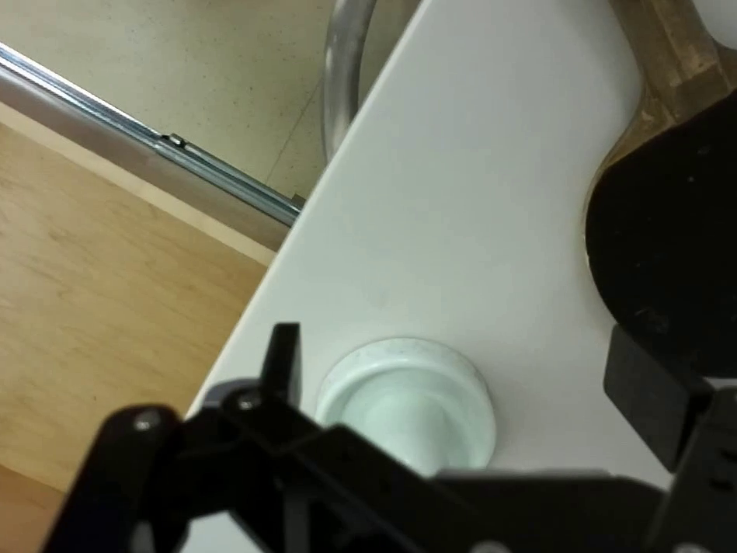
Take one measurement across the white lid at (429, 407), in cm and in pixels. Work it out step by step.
Actual size ≈ 9.4 cm
Opposite edges: (338, 362), (495, 441)
Apparent size = √((495 - 338)² + (441 - 362)²) = 176 px
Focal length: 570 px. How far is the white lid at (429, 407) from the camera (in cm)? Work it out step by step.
Depth = focal length × actual size / apparent size = 570 × 9.4 / 176 = 30.4 cm
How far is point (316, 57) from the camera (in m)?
1.09
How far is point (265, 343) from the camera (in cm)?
31.1
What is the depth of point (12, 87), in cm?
35.4
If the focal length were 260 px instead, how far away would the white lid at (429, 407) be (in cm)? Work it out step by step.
Depth = focal length × actual size / apparent size = 260 × 9.4 / 176 = 13.9 cm
